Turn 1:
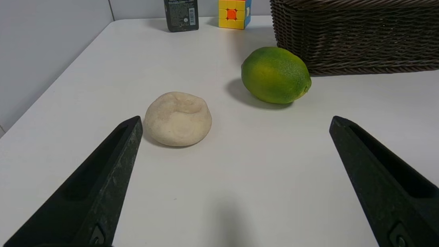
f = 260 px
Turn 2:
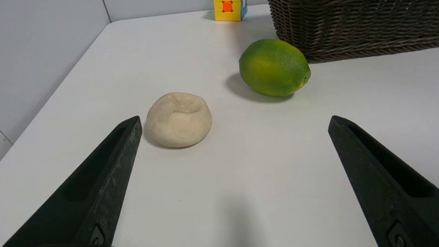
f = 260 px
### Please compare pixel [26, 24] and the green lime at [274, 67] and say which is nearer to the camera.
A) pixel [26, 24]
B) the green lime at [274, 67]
B

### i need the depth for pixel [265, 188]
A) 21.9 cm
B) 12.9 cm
A

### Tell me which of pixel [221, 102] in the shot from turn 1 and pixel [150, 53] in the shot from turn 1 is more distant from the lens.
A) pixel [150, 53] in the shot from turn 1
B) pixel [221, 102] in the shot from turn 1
A

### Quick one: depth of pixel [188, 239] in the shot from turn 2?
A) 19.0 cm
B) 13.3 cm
A

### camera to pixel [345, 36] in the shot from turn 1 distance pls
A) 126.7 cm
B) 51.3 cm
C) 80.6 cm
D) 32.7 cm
D

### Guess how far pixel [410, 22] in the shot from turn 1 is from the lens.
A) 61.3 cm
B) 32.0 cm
B

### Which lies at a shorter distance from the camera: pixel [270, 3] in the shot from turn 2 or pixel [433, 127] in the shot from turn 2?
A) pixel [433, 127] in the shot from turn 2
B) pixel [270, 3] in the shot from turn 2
A

